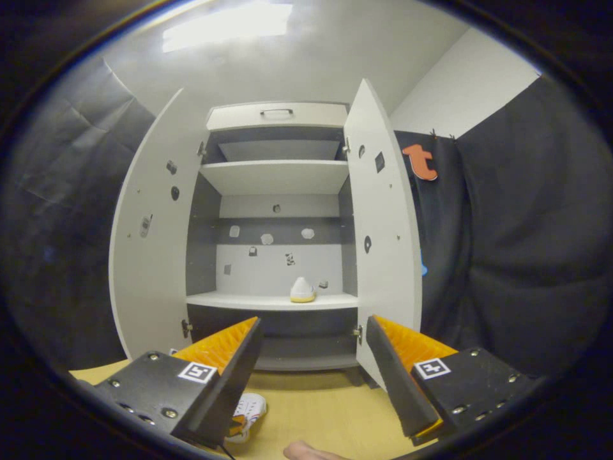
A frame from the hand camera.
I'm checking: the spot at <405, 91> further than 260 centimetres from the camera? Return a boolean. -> false
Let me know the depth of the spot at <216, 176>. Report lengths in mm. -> 651 millimetres
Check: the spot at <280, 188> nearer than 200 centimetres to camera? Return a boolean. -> true
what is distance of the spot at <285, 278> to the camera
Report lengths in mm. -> 770 millimetres
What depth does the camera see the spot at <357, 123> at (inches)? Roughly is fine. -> 19 inches
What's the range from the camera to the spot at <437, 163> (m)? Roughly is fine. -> 0.99 metres
